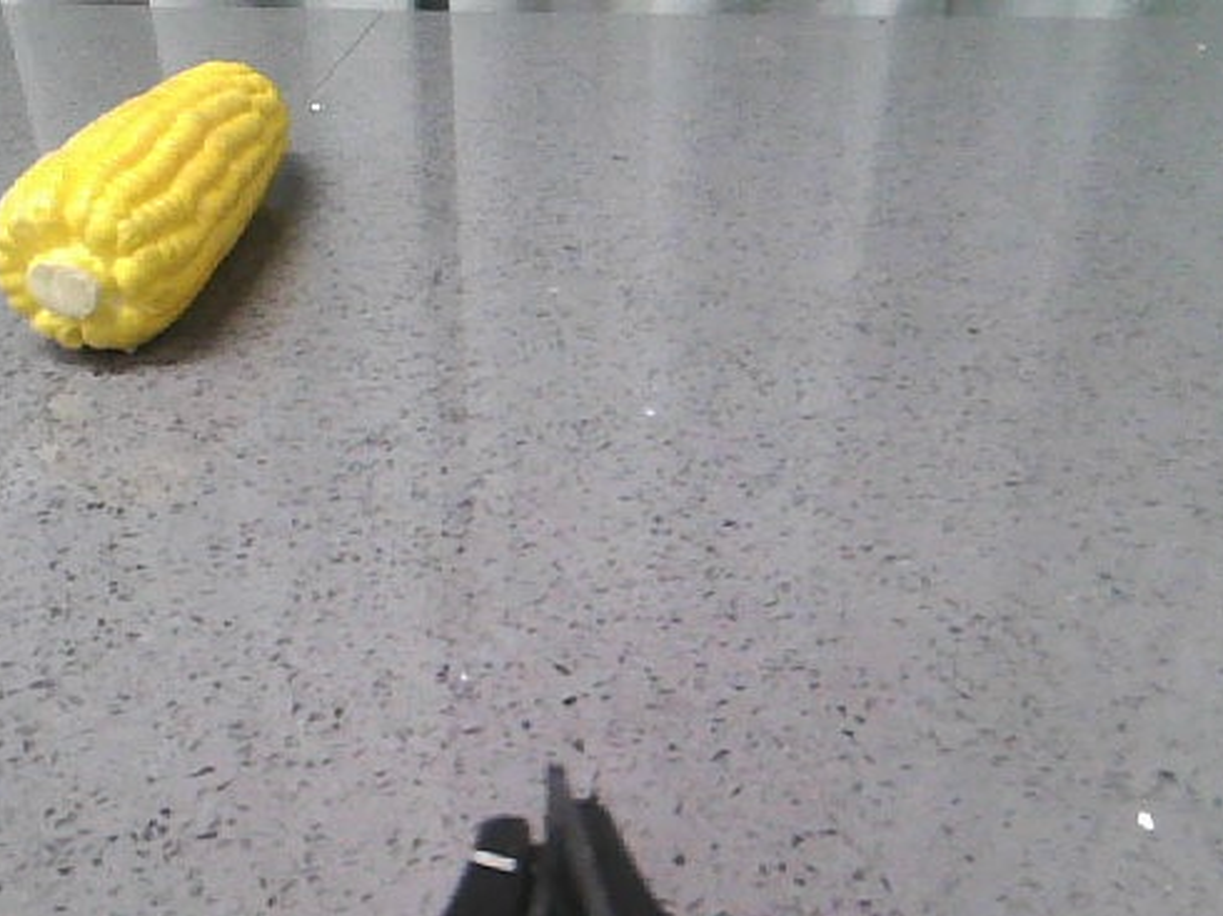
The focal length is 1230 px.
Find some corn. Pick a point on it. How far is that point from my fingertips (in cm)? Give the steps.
Where the fingertips would meet: at (560, 907), depth ≈ 11.7 cm
Corn: at (118, 225), depth ≈ 30.1 cm
Forward = object depth - fingertip depth = 30.1 - 11.7 = 18.4 cm
Right of the fingertips ≈ -10.3 cm
Down from the fingertips ≈ -11.6 cm
Distance = √(forward² + right² + down²) = √(18.4² + (-10.3)² + (-11.6)²) = 24.1 cm
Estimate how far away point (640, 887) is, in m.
0.097
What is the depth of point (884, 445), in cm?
28.6
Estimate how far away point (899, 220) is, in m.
0.409
